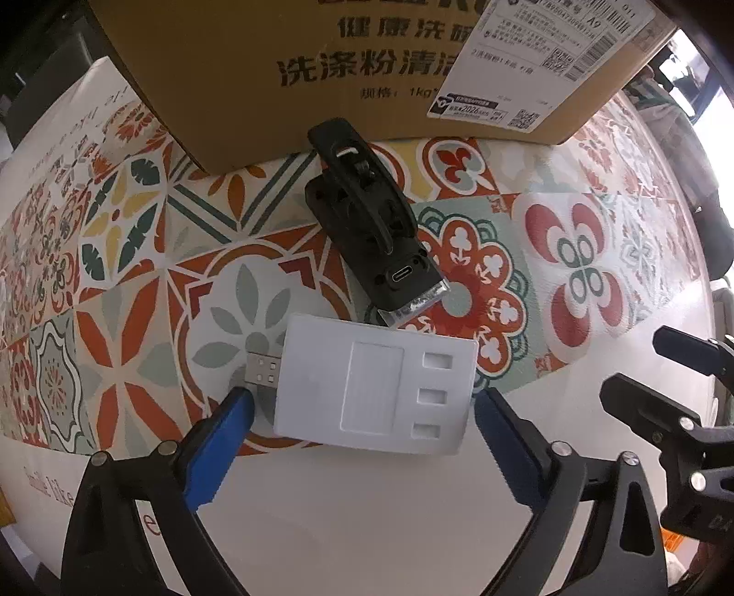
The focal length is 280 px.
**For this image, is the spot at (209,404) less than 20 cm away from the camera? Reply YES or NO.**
YES

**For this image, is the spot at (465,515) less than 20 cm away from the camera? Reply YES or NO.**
YES

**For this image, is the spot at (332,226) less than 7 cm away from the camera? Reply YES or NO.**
NO

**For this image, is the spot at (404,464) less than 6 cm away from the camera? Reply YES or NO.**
NO

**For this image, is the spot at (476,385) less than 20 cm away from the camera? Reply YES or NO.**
YES

